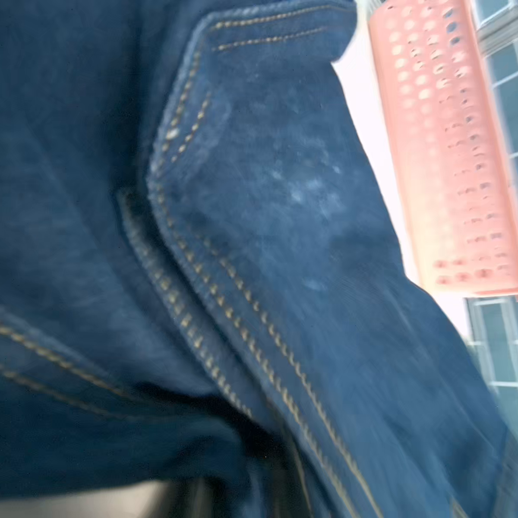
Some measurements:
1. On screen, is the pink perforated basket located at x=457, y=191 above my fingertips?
Yes.
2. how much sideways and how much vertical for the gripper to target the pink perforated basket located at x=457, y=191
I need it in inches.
Adjust 9 inches to the right and 1 inch up.
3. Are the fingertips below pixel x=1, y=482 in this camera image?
No.
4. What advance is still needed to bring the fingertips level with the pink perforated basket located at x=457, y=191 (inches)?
Close to 9 inches.
